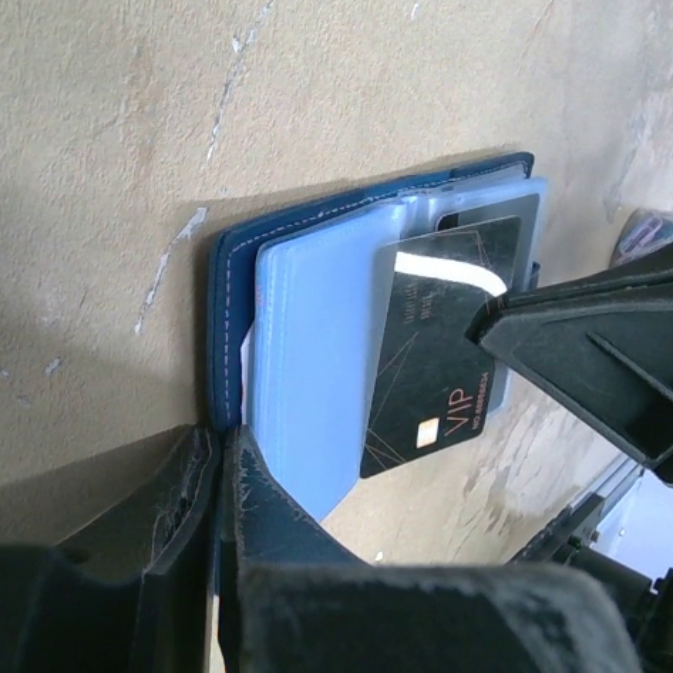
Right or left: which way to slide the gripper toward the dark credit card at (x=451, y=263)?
Right.
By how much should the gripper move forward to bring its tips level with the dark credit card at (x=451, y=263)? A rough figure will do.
6 centimeters.
